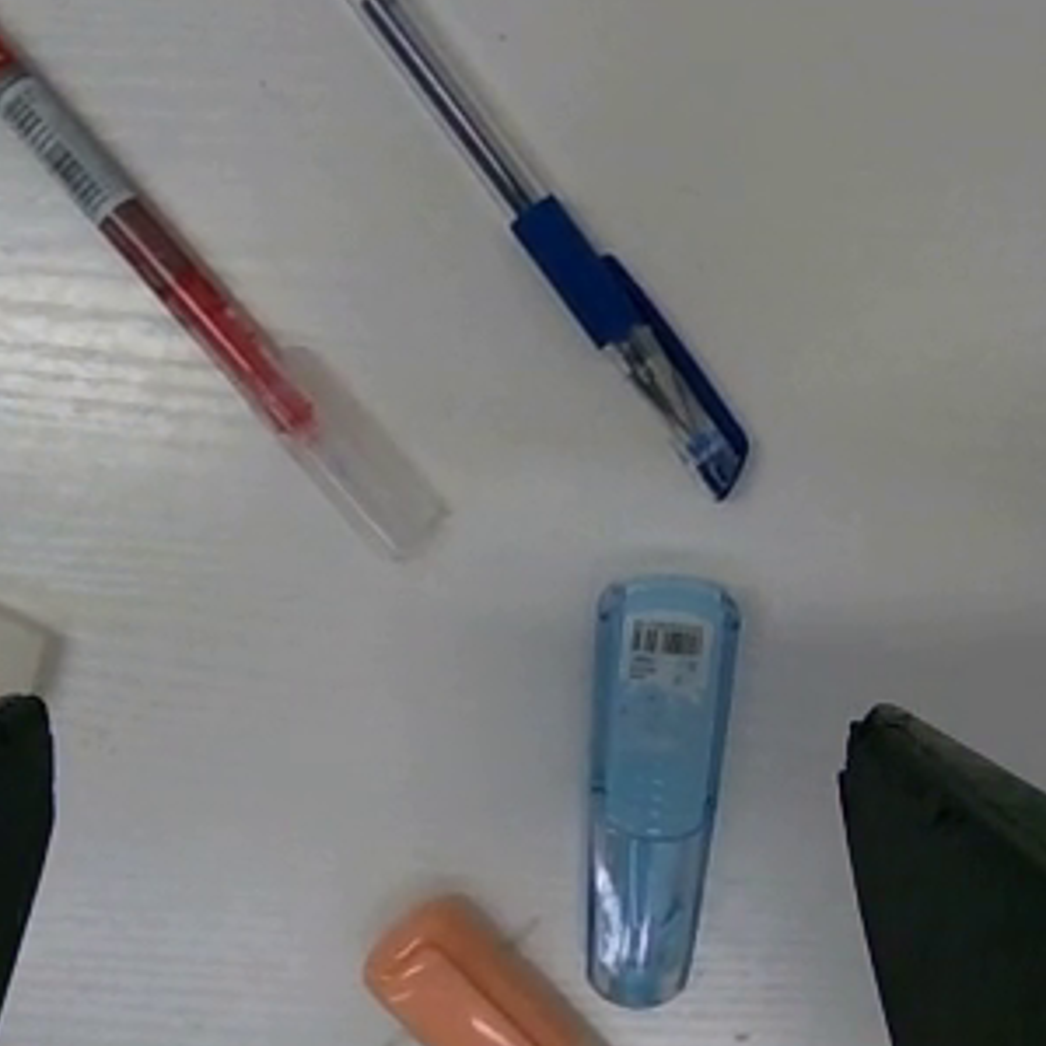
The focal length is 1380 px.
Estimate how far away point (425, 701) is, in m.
0.273
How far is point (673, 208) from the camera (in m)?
0.262
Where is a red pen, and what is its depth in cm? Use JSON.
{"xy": [330, 435], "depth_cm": 26.7}
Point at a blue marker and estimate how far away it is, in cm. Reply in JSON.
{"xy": [662, 627], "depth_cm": 25.7}
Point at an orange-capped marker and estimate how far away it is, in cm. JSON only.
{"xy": [446, 970], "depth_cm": 26.2}
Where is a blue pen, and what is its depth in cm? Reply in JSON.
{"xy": [617, 313], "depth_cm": 25.7}
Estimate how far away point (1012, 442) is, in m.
0.264
